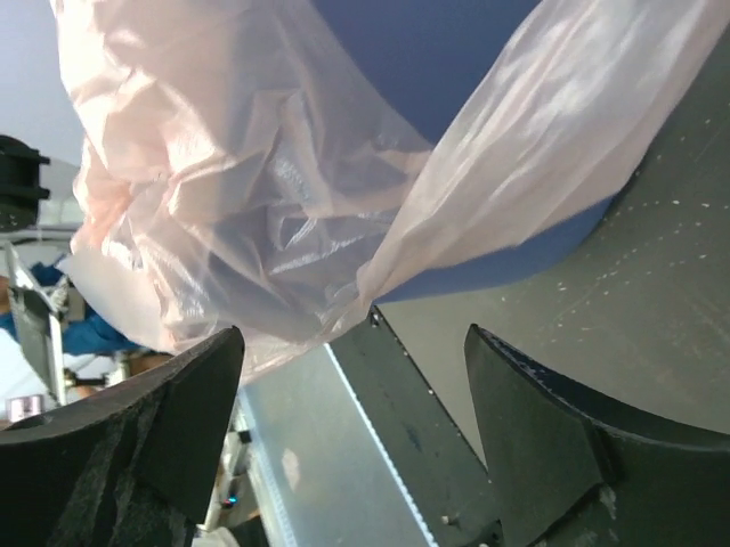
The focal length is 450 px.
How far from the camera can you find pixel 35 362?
99.1 centimetres

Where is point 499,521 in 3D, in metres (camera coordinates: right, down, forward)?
(0.117, 0.213, 0.386)

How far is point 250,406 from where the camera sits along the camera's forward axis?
92.8 cm

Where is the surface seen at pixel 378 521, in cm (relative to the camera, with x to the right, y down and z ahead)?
(1.6, 29.8, 54.1)

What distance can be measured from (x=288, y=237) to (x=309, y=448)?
0.603 m

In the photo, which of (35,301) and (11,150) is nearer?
(11,150)

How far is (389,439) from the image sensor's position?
518 millimetres

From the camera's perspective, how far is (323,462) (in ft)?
2.157

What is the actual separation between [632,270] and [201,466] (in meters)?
0.293

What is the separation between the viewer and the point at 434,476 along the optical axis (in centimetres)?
45.7

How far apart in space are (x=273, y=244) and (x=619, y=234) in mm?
249

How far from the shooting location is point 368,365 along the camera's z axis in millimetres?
552

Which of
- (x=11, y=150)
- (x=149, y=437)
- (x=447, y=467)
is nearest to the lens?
(x=149, y=437)

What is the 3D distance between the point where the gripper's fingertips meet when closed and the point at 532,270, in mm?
211

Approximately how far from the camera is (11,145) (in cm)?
48.6

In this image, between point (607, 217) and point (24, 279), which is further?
point (24, 279)

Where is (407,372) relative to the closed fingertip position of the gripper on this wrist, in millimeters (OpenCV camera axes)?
(51, 84, 344)

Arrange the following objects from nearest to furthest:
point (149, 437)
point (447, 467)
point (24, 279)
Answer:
point (149, 437) < point (447, 467) < point (24, 279)

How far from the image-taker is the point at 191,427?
0.102m

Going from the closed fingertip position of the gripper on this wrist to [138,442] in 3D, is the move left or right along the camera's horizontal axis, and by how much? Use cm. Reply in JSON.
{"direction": "left", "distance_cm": 3.6}

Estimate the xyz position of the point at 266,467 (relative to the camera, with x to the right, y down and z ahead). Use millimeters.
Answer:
(-190, 367, 856)

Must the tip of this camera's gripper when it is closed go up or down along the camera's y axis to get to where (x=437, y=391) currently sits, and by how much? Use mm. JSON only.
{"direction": "down", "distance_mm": 97}

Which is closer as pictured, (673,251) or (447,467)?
(673,251)

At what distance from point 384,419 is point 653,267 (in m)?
0.337

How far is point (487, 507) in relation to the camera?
0.401 meters

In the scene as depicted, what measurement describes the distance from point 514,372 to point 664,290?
23.4 cm
